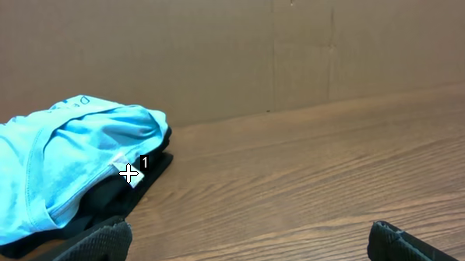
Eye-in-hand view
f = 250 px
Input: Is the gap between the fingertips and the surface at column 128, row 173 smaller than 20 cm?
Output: no
